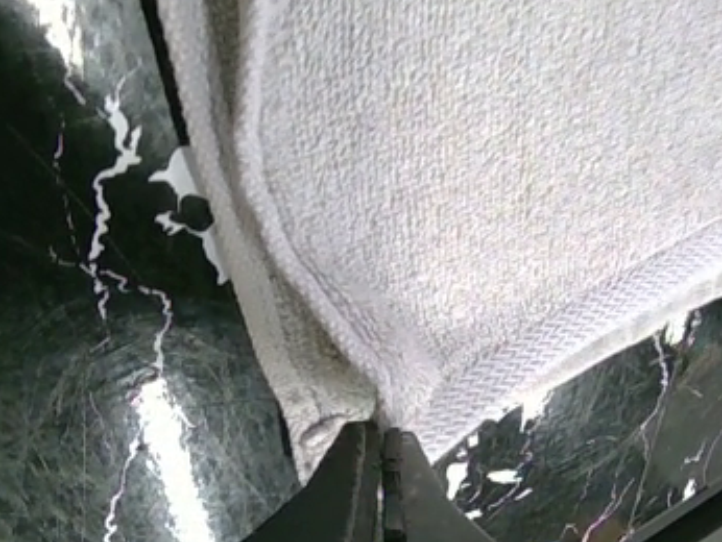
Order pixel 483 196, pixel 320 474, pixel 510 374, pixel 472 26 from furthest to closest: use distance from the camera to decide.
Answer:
pixel 510 374 > pixel 483 196 > pixel 472 26 > pixel 320 474

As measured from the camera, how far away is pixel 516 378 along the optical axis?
0.181m

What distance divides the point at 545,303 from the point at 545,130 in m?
0.043

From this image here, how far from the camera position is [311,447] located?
0.170m

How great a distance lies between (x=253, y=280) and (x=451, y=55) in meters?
0.051

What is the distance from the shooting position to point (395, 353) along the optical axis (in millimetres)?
160

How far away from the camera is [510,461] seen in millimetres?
225

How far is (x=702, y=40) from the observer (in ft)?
0.552

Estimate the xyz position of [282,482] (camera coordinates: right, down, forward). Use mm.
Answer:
(-17, 47, 178)

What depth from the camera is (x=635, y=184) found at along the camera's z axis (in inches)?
7.08

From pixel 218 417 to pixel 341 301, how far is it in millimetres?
34

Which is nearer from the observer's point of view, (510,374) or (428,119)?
(428,119)

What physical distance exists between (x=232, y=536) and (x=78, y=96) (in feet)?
0.342

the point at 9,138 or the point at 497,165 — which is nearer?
the point at 9,138

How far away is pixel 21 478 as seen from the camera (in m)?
0.141

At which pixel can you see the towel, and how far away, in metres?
[558,105], 0.157 metres

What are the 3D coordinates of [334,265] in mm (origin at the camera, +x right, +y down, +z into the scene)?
(-5, -1, 147)

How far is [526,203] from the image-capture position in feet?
0.543
